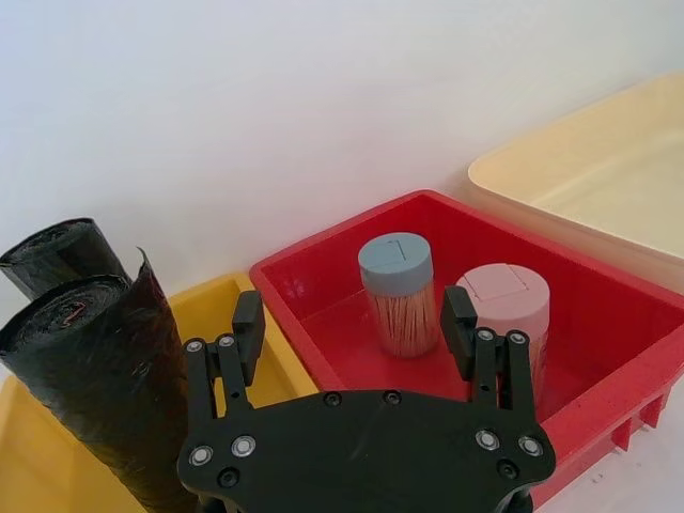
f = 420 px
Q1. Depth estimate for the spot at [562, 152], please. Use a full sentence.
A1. The camera is separated from the spot at [562, 152] by 0.453 m.

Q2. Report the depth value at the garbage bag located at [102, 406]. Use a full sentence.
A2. Along the camera's viewing axis, the garbage bag located at [102, 406] is 0.157 m out.

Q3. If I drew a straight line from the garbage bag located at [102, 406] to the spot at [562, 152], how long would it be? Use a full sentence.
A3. The spot at [562, 152] lies at a distance from the garbage bag located at [102, 406] of about 0.475 m.

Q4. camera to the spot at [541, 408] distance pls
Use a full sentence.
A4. Looking through the camera, the spot at [541, 408] is about 0.254 m away.

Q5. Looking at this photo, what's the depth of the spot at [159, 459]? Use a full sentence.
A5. The distance from the camera to the spot at [159, 459] comes out to 0.182 m.

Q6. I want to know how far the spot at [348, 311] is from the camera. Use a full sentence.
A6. The depth of the spot at [348, 311] is 0.373 m.

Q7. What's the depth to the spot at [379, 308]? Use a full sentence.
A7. The scene depth at the spot at [379, 308] is 0.295 m.

